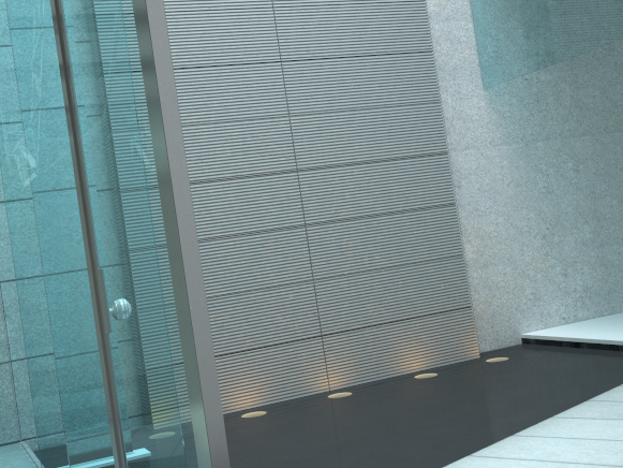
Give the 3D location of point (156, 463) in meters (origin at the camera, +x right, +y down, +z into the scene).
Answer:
(-0.30, 0.44, 1.83)

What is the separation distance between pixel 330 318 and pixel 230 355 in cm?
62

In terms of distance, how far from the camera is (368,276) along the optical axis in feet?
17.9

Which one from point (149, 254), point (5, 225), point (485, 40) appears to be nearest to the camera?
point (149, 254)

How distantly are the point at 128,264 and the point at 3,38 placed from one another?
177 centimetres

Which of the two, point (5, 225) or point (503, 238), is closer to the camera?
point (5, 225)

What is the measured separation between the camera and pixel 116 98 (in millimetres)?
1739

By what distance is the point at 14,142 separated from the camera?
338 centimetres

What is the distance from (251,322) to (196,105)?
121 centimetres

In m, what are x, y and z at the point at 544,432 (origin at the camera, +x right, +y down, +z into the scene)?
(0.83, 0.70, 3.39)

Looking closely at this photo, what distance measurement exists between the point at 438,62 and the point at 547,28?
785 mm

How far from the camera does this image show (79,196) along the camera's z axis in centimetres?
220

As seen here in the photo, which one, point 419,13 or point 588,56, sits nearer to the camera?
point 419,13

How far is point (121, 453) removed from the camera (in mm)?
2154

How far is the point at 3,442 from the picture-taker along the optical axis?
4.81 meters

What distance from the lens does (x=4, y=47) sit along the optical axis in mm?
3288

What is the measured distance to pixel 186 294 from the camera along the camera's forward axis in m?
1.44

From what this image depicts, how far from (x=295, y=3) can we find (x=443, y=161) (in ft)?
4.21

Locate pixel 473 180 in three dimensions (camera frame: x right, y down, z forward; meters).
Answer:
(1.02, -0.34, 5.97)

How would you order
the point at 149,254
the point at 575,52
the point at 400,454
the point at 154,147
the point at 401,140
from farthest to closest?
the point at 401,140
the point at 575,52
the point at 400,454
the point at 149,254
the point at 154,147

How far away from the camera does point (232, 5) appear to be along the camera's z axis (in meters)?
5.23

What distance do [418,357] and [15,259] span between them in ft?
8.37

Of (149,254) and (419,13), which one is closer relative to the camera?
(149,254)
